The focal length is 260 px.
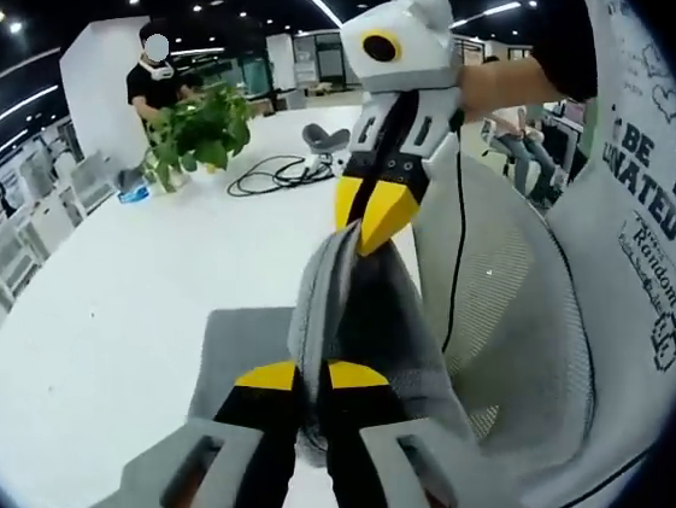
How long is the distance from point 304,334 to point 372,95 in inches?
7.29

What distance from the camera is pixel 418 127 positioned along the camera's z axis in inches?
5.84

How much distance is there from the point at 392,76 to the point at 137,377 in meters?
0.462

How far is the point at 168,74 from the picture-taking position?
1010 mm

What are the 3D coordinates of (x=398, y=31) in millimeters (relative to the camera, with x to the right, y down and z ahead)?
(41, -138, 112)

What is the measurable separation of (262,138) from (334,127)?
0.338m

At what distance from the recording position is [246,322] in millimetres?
334

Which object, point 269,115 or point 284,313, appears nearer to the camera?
point 284,313

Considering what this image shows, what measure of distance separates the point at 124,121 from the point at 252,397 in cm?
326.8

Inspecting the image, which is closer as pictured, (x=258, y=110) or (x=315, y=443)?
(x=315, y=443)

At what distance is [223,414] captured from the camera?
63 millimetres

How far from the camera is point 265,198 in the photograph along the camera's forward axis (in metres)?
0.598

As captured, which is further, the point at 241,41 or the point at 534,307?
the point at 241,41

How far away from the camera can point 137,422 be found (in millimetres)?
199

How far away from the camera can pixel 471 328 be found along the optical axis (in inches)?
11.39

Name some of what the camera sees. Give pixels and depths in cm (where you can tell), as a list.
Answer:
- white table (128,303): 35.4 cm
- towel (345,303)

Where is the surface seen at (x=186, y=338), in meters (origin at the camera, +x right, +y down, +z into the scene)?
(-0.219, 0.126, 0.311)

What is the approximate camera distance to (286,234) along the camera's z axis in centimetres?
48.5
